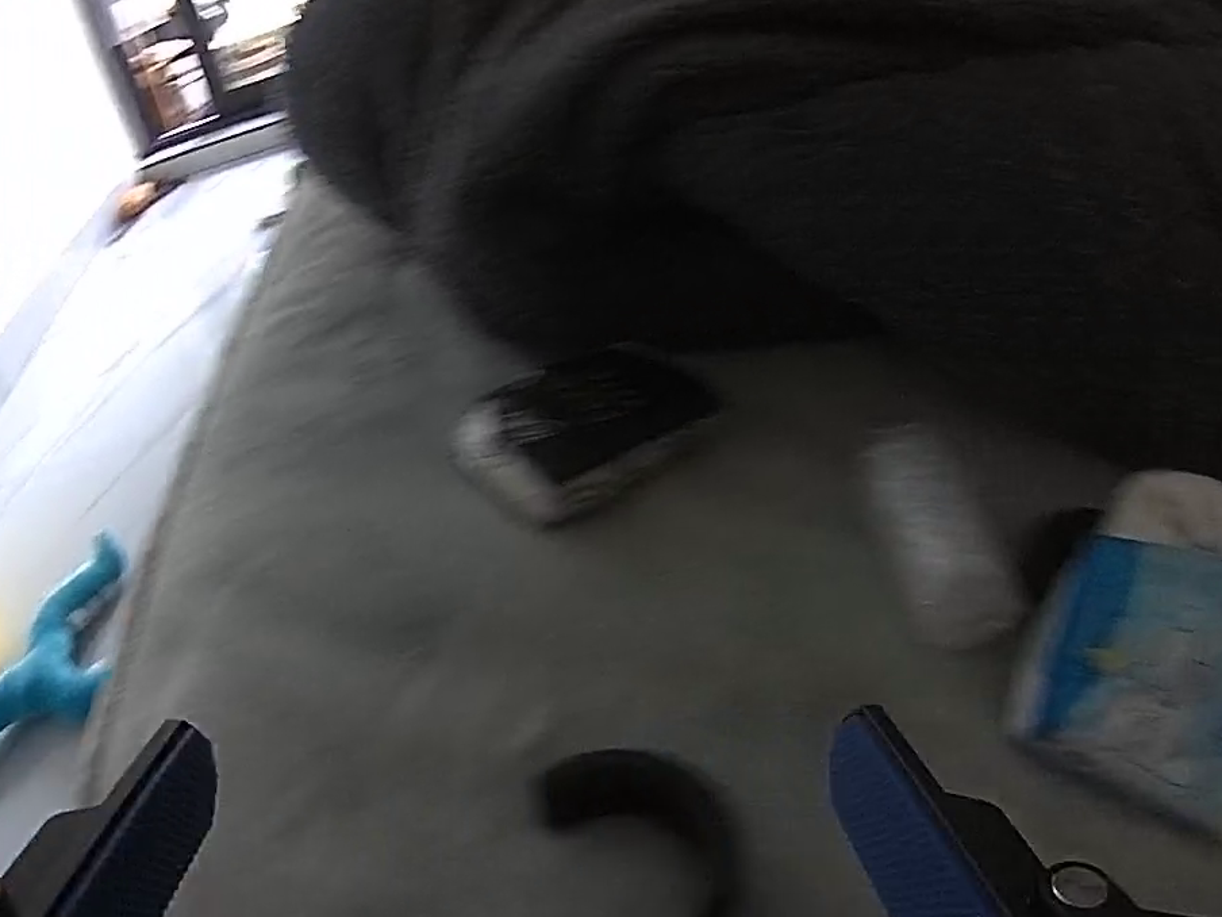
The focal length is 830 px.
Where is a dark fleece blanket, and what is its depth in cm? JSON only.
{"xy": [930, 118], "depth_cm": 19.7}
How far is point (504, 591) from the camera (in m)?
0.233
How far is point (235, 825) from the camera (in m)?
0.189
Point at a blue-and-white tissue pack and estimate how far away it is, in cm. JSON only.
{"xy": [1174, 672], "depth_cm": 13.6}
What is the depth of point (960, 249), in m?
0.202
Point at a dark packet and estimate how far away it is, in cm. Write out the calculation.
Pixel: (592, 429)
Edges: (484, 490), (675, 367)
Size in pixels = sqrt((675 - 484)**2 + (490 - 367)**2) = 227 px
Actual size ~ 7.5 cm
Distance from the camera = focal length * actual size / size in pixels = 830 * 7.5 / 227 = 27.4 cm
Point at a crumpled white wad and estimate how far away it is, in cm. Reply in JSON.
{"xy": [937, 551], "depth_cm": 18.4}
